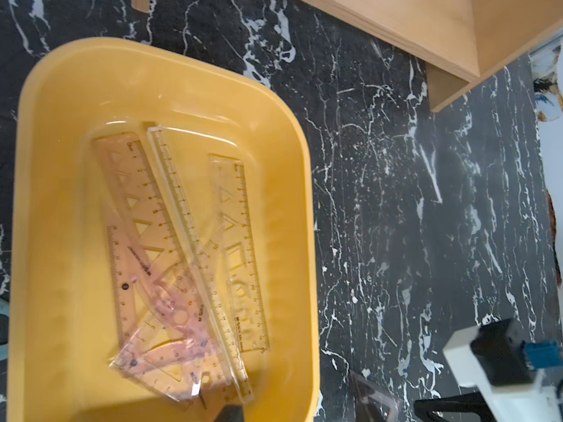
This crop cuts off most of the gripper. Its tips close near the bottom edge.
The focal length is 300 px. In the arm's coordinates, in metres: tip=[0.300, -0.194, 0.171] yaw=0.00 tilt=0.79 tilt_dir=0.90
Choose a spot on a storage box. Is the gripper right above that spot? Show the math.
Storage box: pixel (40, 223)
Going straight down, the gripper lands at: (195, 346)
Offset right in the image ~ -0.089 m
Offset up in the image ~ 0.072 m
Image right, in the arm's axes = (cos(yaw), sin(yaw)) = (cos(0.00), sin(0.00)) = (1.000, 0.000)
Image up, in the arm's axes = (-sin(yaw), cos(yaw)) = (0.000, 1.000)
Move = offset right * image right + offset up * image up = -0.089 * (1.000, 0.000) + 0.072 * (0.000, 1.000) = (-0.089, 0.072) m
Target = tip + move = (0.300, -0.194) + (-0.089, 0.072) = (0.211, -0.122) m
Length of the move = sqrt((-0.089)**2 + 0.072**2) = 0.114 m
Lined up (within 0.02 m)? 0.114 >= 0.02, so no
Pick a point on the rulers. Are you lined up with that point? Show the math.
Rulers: pixel (182, 214)
Going straight down, the gripper lands at: (195, 346)
Offset right in the image ~ -0.013 m
Offset up in the image ~ 0.095 m
Image right, in the arm's axes = (cos(yaw), sin(yaw)) = (cos(0.00), sin(0.00)) = (1.000, 0.000)
Image up, in the arm's axes = (-sin(yaw), cos(yaw)) = (0.000, 1.000)
Move = offset right * image right + offset up * image up = -0.013 * (1.000, 0.000) + 0.095 * (0.000, 1.000) = (-0.013, 0.095) m
Target = tip + move = (0.300, -0.194) + (-0.013, 0.095) = (0.287, -0.099) m
Length of the move = sqrt((-0.013)**2 + 0.095**2) = 0.096 m
Lined up (within 0.02 m)? 0.096 >= 0.02, so no
